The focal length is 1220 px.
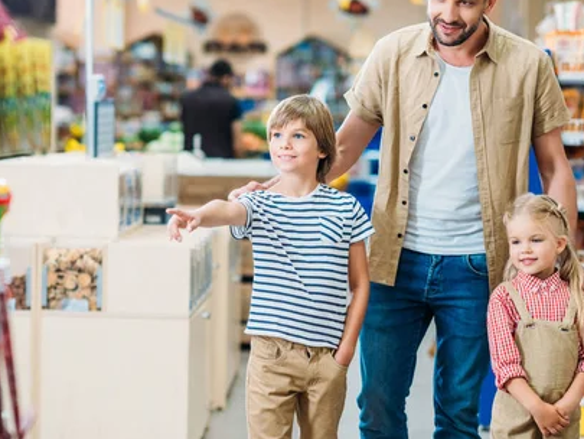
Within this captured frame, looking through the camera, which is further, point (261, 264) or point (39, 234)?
point (39, 234)

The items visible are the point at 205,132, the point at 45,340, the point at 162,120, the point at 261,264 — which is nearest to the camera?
the point at 261,264

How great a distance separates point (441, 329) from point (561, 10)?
334 cm

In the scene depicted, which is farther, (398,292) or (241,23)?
(241,23)

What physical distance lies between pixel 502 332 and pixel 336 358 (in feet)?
1.53

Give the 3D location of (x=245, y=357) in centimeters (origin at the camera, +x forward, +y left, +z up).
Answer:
(780, 29, -88)

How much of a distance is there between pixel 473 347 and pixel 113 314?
1696mm

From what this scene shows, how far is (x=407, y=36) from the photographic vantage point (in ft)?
11.7

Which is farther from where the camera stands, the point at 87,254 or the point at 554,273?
the point at 87,254

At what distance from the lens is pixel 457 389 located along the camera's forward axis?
3503mm

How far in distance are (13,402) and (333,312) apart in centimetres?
108

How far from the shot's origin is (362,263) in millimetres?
3382

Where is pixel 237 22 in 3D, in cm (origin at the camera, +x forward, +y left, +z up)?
(2365, 106, 382)

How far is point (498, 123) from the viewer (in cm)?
344

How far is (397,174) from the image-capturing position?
11.6ft

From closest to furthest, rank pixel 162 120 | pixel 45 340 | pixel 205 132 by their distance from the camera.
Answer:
pixel 45 340 → pixel 205 132 → pixel 162 120

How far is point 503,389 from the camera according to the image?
3.39 meters

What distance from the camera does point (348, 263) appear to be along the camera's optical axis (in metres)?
3.38

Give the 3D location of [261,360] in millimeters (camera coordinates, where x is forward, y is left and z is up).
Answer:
(3259, 81, -375)

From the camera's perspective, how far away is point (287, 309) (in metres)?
3.25

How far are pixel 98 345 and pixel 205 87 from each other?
21.8 ft

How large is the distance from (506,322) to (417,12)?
68.6ft

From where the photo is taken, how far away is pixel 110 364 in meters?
4.69
